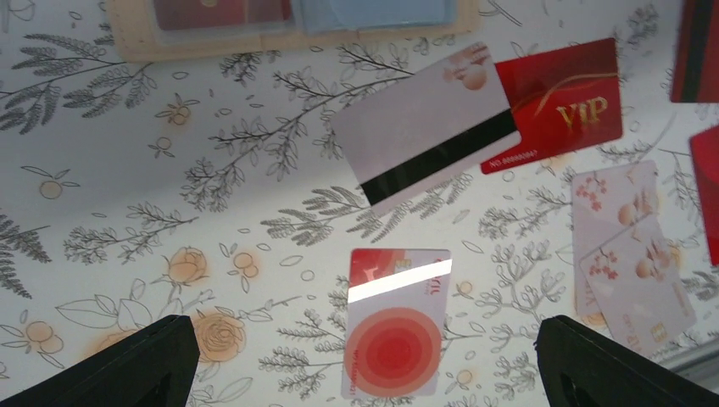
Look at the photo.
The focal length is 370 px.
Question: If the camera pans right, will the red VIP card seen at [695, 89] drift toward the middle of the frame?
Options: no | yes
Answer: yes

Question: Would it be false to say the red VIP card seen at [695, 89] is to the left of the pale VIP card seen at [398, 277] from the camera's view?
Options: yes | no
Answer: yes

